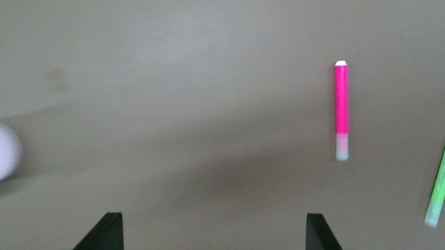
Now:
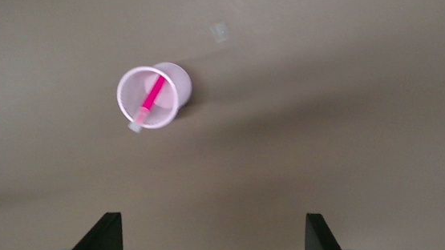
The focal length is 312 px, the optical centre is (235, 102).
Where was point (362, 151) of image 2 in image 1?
[245, 233]
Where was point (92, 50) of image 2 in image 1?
out of view
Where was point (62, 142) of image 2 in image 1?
out of view
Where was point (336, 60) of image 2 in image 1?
[207, 119]
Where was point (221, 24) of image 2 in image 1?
[60, 71]
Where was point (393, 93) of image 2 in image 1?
[277, 159]
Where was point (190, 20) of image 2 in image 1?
[18, 65]
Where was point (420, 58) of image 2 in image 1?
[305, 118]
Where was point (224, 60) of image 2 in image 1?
[64, 117]
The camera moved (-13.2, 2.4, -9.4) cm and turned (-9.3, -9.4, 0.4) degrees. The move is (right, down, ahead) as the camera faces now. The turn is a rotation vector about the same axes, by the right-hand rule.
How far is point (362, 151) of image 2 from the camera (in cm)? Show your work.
In image 1: (245, 233)
Lens distortion: small
With the camera's turn undone = (245, 233) rotated by (9.3, 9.4, -0.4) degrees = (296, 178)
Parallax in x = 296 - 362 = -66 px
Pixels from centre = 296 - 235 = 61 px
Depth = (focal length * move right - pixels from centre * move ahead) / parallax = (312 * (-13.2) - 61 * (-9.4)) / (-66) = (-4118.4 - (-573.4)) / (-66) = -3545 / (-66) = 53.7 cm
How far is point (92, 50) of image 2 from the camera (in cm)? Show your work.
In image 1: out of view, so can't triangulate
Depth: about 52.7 cm
